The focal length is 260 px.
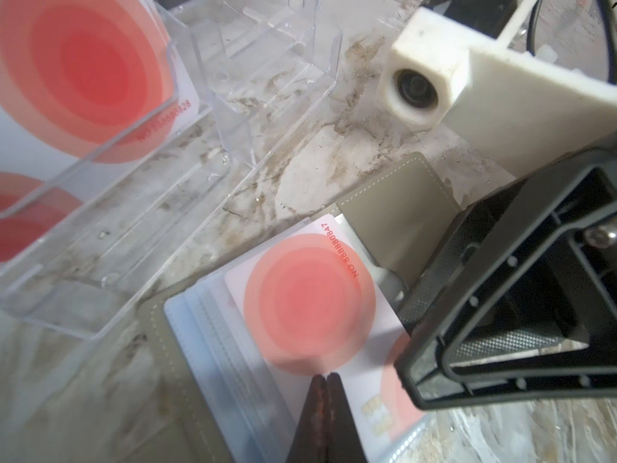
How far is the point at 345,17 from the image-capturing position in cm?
23.2

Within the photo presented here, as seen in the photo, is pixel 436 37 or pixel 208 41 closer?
pixel 436 37

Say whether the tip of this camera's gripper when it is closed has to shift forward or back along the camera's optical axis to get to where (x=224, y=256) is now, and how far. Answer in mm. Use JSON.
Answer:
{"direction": "forward", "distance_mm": 31}

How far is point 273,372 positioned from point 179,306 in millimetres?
45

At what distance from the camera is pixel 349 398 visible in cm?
9.5

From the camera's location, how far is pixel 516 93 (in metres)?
0.089

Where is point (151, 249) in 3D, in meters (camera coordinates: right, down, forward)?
(-0.068, 0.008, 0.119)

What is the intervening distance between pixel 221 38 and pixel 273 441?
21.7 centimetres

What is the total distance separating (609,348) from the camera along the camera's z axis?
0.223 ft

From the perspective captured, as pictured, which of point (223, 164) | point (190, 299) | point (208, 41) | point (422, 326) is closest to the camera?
point (422, 326)

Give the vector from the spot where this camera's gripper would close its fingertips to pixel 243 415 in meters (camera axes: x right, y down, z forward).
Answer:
(-0.030, 0.009, 0.000)

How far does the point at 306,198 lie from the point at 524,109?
101 millimetres

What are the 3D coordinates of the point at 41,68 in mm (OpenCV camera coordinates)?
(-74, -43, 80)

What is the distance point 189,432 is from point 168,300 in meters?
0.046

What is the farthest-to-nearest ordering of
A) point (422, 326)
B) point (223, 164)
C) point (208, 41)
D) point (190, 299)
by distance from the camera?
point (208, 41)
point (223, 164)
point (190, 299)
point (422, 326)

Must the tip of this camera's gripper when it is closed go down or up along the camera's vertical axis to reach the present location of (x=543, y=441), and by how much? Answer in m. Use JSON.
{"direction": "down", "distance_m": 0.046}

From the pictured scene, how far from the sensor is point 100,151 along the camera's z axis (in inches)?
3.74

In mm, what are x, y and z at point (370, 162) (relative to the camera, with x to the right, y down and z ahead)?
(41, -42, 170)

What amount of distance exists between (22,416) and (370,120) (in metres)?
0.213

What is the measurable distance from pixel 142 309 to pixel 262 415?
2.44 inches

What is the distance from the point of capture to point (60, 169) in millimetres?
89

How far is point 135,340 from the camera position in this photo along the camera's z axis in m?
0.104

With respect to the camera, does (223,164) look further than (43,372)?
Yes

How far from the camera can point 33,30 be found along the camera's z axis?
0.077 m

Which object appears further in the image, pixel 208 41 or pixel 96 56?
pixel 208 41

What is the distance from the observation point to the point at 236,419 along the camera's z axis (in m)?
0.093

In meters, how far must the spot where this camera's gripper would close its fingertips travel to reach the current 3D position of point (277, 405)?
0.019
